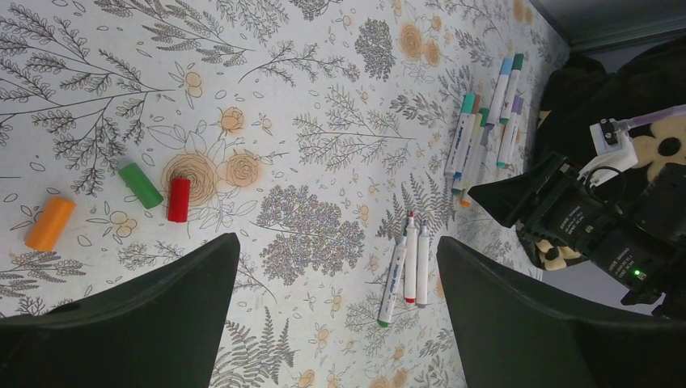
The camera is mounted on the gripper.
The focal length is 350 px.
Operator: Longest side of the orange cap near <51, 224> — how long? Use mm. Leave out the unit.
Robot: 30
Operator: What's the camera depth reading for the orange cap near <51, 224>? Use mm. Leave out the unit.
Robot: 195
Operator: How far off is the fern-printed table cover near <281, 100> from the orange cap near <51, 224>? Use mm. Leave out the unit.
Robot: 179
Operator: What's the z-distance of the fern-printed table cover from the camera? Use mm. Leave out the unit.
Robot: 293
